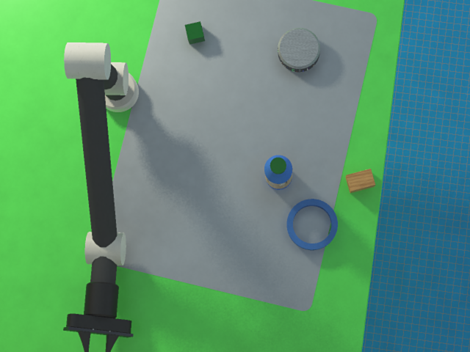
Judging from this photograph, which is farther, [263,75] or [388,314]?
[388,314]

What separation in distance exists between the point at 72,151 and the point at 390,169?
99.1 cm

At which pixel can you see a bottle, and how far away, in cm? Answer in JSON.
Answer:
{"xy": [278, 171], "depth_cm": 178.2}

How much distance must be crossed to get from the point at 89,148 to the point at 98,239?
199mm

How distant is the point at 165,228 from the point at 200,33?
1.307ft

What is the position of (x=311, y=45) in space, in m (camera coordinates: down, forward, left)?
(-0.261, 1.934, -0.152)

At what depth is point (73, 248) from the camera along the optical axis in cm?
193.8

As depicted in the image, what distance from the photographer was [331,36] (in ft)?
6.463

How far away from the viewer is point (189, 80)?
1.972 meters

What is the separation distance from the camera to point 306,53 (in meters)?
1.932

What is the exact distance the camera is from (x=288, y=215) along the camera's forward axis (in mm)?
1900

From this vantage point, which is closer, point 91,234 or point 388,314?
point 91,234

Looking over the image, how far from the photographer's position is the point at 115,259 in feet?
6.073

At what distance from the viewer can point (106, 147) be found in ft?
5.726

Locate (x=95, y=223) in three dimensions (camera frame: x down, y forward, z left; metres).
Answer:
(0.089, 1.821, 0.263)

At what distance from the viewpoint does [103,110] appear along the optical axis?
5.594 feet

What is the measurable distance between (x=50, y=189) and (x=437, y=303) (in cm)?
113.1

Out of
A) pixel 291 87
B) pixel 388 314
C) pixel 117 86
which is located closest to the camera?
pixel 117 86
